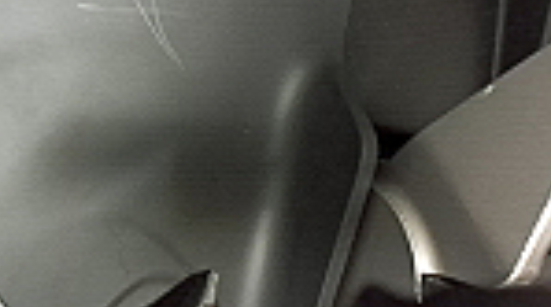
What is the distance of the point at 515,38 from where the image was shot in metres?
0.29

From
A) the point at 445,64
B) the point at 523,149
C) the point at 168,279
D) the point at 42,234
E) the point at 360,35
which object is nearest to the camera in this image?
the point at 523,149

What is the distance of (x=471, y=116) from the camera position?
144 mm

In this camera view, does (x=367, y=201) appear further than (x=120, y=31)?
Yes

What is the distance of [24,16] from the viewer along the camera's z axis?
13.4 centimetres

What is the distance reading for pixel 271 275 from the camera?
19.4cm

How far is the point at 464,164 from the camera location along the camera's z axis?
144mm

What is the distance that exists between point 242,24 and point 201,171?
0.08 metres

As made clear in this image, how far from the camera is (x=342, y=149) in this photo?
171 millimetres

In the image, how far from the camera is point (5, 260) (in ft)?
0.47

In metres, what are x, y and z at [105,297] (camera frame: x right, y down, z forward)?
(-0.087, 0.074, 0.164)

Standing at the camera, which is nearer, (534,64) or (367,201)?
(534,64)

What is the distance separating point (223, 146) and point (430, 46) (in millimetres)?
190

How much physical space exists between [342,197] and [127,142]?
0.11 m

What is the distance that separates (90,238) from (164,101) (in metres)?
0.08

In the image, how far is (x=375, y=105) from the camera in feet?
0.81

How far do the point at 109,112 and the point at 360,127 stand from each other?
4.80 inches

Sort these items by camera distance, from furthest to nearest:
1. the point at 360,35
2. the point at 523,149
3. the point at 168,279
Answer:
the point at 360,35, the point at 168,279, the point at 523,149

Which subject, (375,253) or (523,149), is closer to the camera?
(523,149)

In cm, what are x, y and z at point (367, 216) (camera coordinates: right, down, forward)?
(4.8, 3.3, 17.7)

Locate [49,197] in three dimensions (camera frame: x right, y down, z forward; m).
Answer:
(-0.105, 0.021, 0.148)

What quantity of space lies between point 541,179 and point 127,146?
17.2cm

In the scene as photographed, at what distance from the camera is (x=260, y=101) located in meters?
0.18
